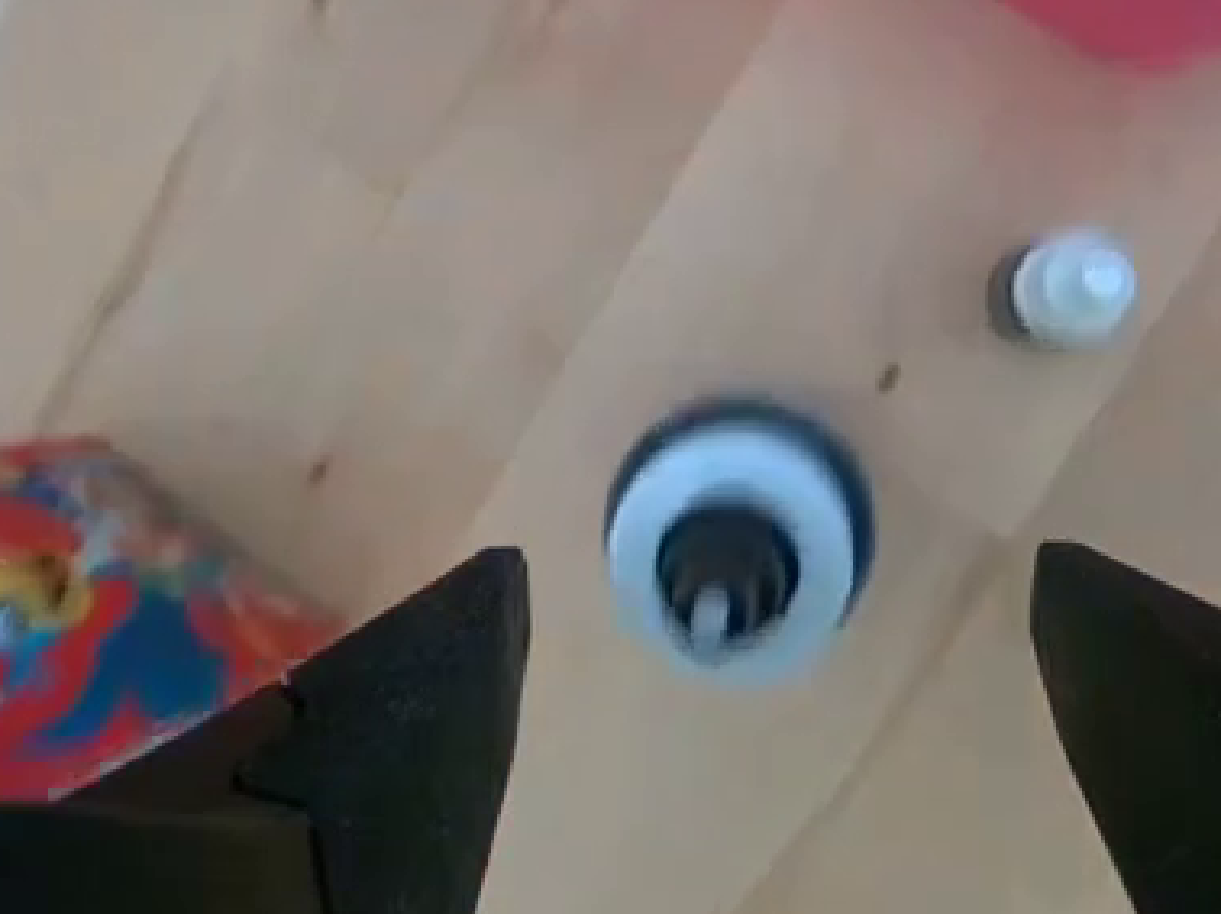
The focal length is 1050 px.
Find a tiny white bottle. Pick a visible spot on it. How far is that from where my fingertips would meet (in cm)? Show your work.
Where the fingertips would meet: at (774, 581), depth ~ 11.0 cm
Tiny white bottle: at (1067, 289), depth ~ 16.1 cm
Ahead = object depth - fingertip depth = 16.1 - 11.0 = 5.1 cm
Right of the fingertips ~ 5.0 cm
Down from the fingertips ~ -3.6 cm
Total distance = sqrt(ahead**2 + right**2 + down**2) = sqrt(5.1**2 + 5.0**2 + (-3.6)**2) = 8.0 cm
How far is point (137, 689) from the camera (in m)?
0.160
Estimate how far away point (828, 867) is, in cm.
20.9
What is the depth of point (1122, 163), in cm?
19.8
